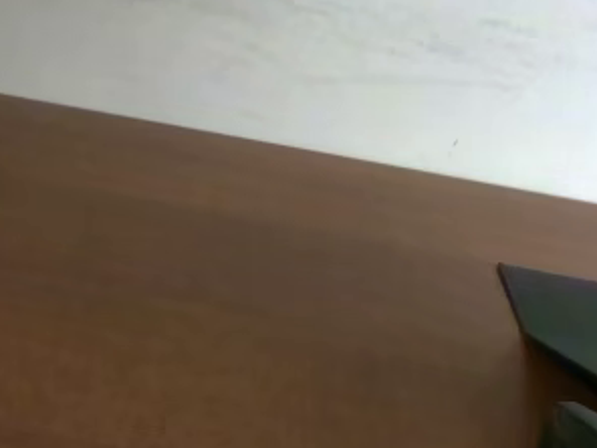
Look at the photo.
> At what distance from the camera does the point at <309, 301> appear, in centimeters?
That's 42.7 centimeters.
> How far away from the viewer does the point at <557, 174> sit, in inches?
25.4 inches, roughly.
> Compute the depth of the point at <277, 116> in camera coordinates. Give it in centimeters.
About 61.9 centimeters from the camera.
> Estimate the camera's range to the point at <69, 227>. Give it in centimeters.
I'd say 44.2 centimeters.
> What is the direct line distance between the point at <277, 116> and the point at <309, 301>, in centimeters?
Looks like 24.7 centimeters.
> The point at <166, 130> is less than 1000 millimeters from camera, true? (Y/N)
Y
